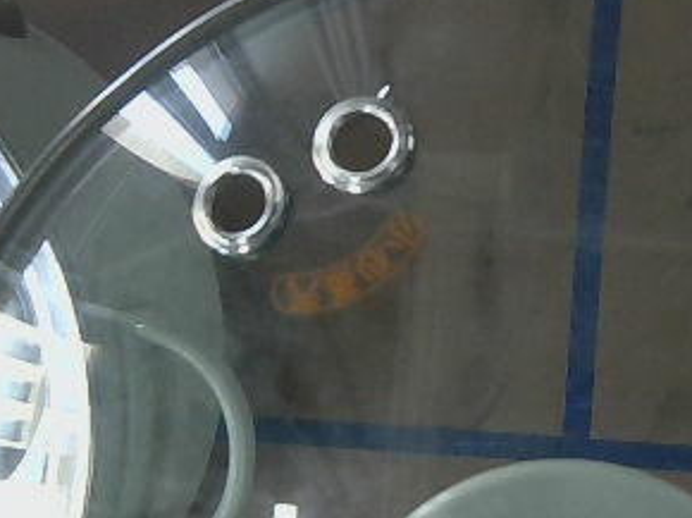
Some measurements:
What is the distance between the camera and the spot at pixel x=356, y=96?
Options: 22.3 centimetres | 10.7 centimetres
22.3 centimetres

What is the depth value of the spot at pixel x=144, y=254?
Options: 22.8 centimetres | 5.7 centimetres | 11.4 centimetres | 45.7 centimetres
22.8 centimetres

Pick the nearer of the spot at pixel x=557, y=430 and the spot at pixel x=141, y=263.
Options: the spot at pixel x=141, y=263 | the spot at pixel x=557, y=430
the spot at pixel x=141, y=263

Estimate depth: the spot at pixel x=110, y=249.
Options: 13.5 centimetres | 22.4 centimetres
22.4 centimetres

What distance separates the spot at pixel x=127, y=325 from the camera?
Options: 47.9 centimetres | 23.3 centimetres | 98.1 centimetres | 11.4 centimetres
23.3 centimetres

the depth at the spot at pixel x=146, y=261?
Options: 38.6 centimetres | 22.9 centimetres | 65.3 centimetres
22.9 centimetres

If you stretched a string from the spot at pixel x=146, y=261 straight to the spot at pixel x=141, y=263, how long would it be? Measure in centimeters.
0.1 centimetres.

Estimate the distance that separates the spot at pixel x=557, y=430 and the spot at pixel x=356, y=96.
Options: 34.6 centimetres | 17.5 centimetres | 135.2 centimetres | 68.4 centimetres
17.5 centimetres

